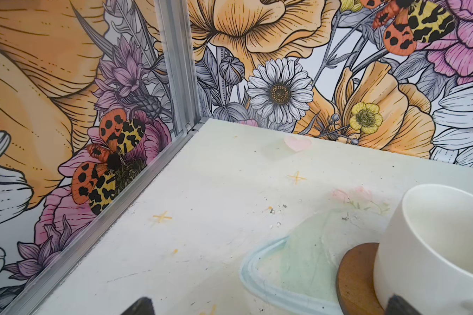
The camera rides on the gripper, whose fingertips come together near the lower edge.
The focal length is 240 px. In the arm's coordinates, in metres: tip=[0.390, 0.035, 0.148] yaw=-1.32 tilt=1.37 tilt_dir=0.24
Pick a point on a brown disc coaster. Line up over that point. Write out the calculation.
Brown disc coaster: pixel (362, 309)
Going straight down, the gripper lands: below the picture
Error right in the picture ≈ 0.096 m
Error up in the picture ≈ 0.060 m
Picture right, in the arm's axes = (cos(yaw), sin(yaw)) = (cos(-1.32), sin(-1.32)) = (0.248, -0.969)
Picture up, in the arm's axes = (-sin(yaw), cos(yaw)) = (0.969, 0.248)
Move = error right × picture right + error up × picture up = 0.096 × (0.248, -0.969) + 0.060 × (0.969, 0.248) = (0.082, -0.078) m
Goal = tip + move = (0.390, 0.035) + (0.082, -0.078) = (0.472, -0.043) m
Length of the move = √(0.082² + (-0.078)²) = 0.113 m
Already lined up (within 0.02 m)? 0.113 ≥ 0.02, so no
